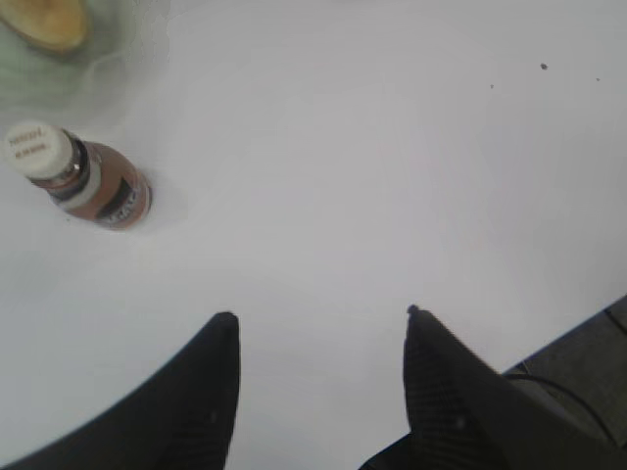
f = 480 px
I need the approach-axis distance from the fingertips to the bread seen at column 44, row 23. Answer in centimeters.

30.8

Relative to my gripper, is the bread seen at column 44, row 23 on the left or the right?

left

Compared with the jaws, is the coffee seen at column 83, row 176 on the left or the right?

left

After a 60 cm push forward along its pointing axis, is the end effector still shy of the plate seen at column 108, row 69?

no

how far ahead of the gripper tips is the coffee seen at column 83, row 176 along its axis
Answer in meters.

0.189

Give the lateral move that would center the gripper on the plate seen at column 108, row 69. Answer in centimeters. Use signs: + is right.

-19.1

